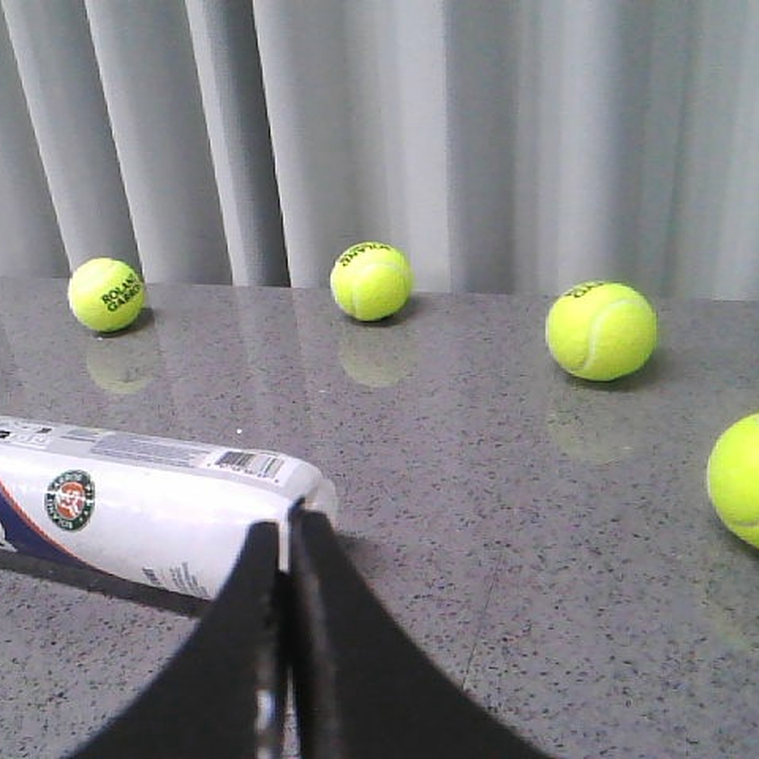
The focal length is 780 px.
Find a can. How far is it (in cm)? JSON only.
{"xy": [147, 509], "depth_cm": 36.2}
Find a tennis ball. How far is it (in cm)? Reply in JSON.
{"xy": [601, 324], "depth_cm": 49.2}
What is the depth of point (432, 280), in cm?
72.9
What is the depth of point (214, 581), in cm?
35.0
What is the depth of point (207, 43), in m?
0.701
